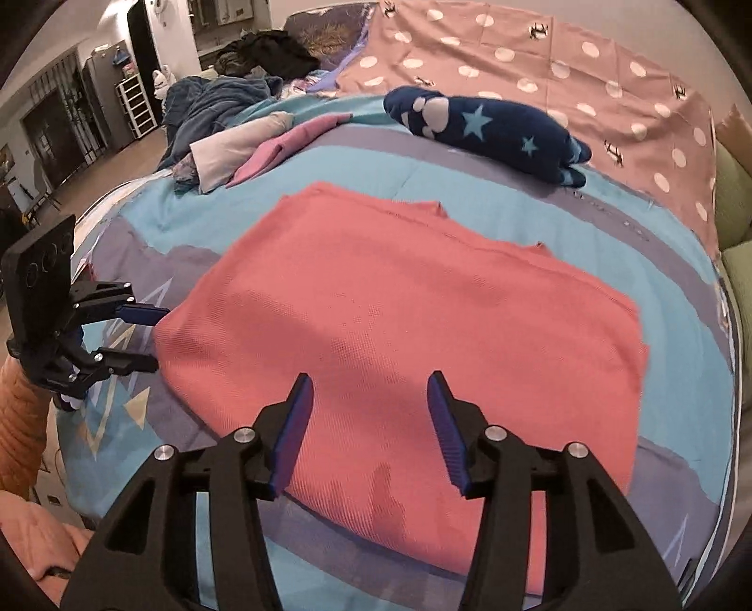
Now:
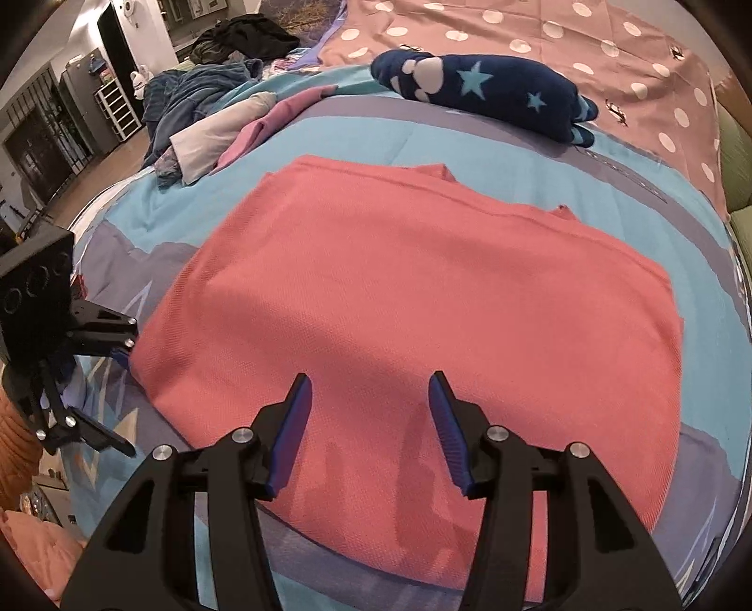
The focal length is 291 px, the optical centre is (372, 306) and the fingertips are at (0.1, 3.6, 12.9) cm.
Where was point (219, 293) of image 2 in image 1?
[235, 298]
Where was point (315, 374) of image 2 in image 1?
[317, 374]
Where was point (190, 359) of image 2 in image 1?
[205, 351]
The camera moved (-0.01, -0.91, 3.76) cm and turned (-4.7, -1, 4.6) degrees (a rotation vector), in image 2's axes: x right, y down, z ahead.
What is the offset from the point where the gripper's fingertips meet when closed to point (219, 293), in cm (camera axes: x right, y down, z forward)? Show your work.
Same point in image 1: (235, 298)
Lens distortion: too large to triangulate
Estimated depth ≈ 19.1 cm
Right of the camera ≈ -11.2 cm
Down from the camera ≈ -0.9 cm
Offset = (right, down, depth) - fingertips = (-11.2, -0.9, 19.1) - (0.1, 3.6, 12.9) = (-11.3, -4.5, 6.2) cm
If I closed now, would that point be between the fingertips? no
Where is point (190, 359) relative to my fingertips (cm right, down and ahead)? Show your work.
Same point in image 1: (205, 351)
Lens distortion: too large to triangulate
Estimated depth ≈ 16.9 cm
Right of the camera ≈ -12.5 cm
Down from the camera ≈ 3.6 cm
Offset = (right, down, depth) - fingertips = (-12.5, 3.6, 16.9) - (0.1, 3.6, 12.9) = (-12.6, 0.0, 4.0) cm
If I closed now, would that point be between the fingertips? no
